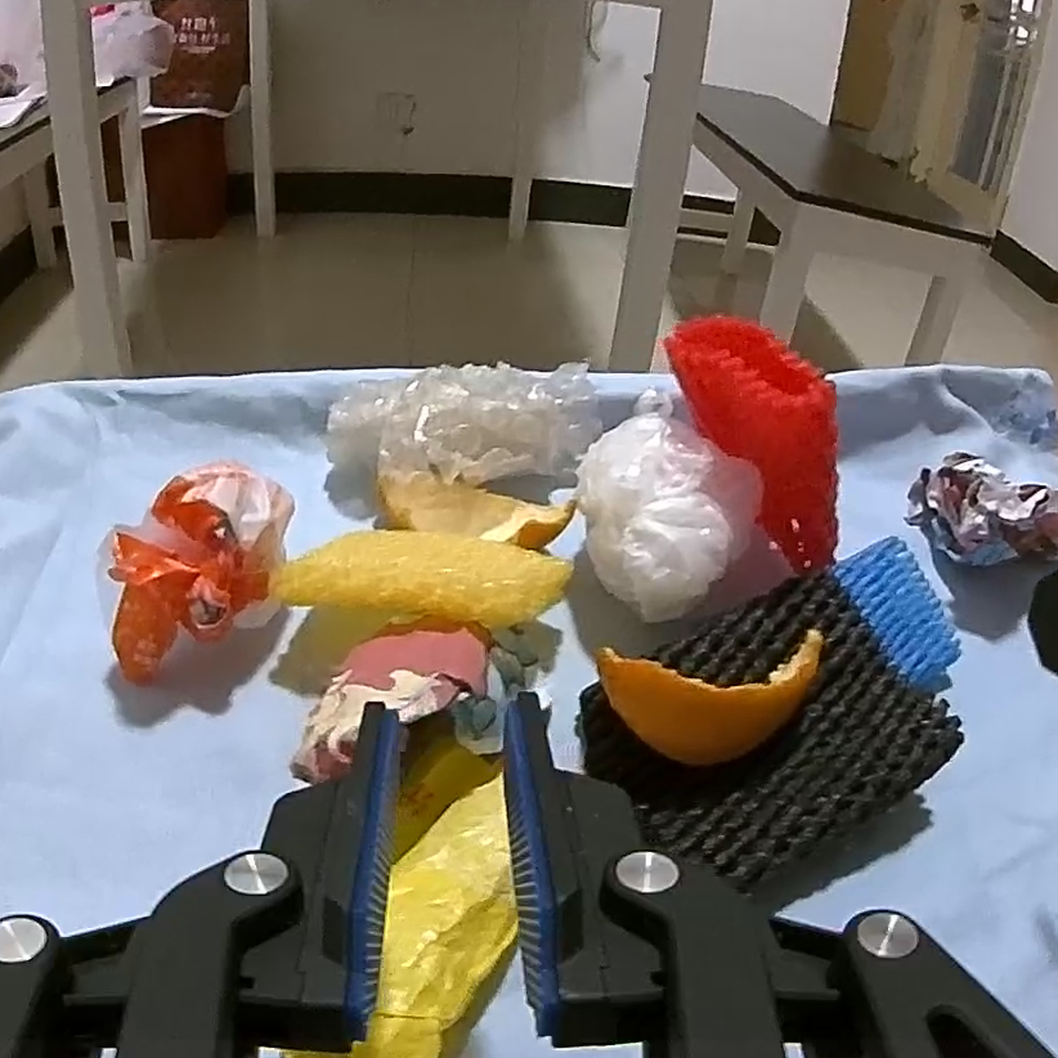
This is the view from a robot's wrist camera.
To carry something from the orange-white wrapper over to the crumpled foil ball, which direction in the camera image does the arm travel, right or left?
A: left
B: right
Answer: B
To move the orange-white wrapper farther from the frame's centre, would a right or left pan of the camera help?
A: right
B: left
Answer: A
